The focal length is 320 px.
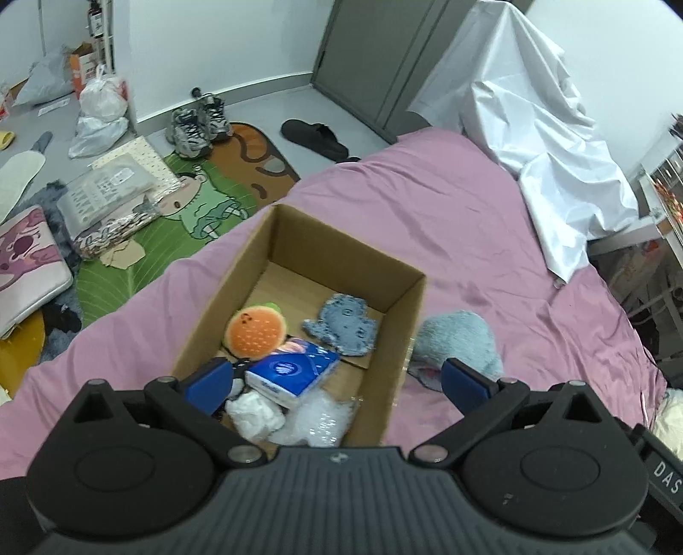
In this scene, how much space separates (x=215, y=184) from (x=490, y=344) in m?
0.914

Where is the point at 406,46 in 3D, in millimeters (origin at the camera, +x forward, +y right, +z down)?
(968, 270, -936)

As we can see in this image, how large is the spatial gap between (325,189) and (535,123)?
2.008 ft

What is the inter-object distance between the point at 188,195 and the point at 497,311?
2.916 feet

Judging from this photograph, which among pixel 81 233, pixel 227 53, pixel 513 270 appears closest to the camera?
pixel 513 270

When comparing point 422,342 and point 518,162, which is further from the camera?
point 518,162

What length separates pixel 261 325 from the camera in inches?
10.65

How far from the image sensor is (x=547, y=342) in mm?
391

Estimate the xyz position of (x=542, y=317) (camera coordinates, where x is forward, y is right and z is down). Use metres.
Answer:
(0.410, 0.312, 0.049)

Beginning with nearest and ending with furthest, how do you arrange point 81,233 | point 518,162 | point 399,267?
point 399,267 < point 518,162 < point 81,233

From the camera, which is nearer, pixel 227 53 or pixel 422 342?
pixel 422 342

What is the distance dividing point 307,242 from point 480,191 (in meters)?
0.381

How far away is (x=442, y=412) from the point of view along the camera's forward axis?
31.0 cm

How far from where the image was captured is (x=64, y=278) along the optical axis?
58.6 cm

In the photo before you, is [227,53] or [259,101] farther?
[259,101]

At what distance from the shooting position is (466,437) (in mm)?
64

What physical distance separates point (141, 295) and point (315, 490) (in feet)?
1.036

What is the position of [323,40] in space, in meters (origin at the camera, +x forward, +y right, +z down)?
(1.177, -0.069, -1.160)

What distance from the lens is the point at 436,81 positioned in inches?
26.22

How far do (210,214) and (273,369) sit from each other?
0.752 m

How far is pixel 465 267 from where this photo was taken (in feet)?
1.316

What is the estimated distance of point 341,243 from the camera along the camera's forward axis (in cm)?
28.0

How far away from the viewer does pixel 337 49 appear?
118.0 centimetres
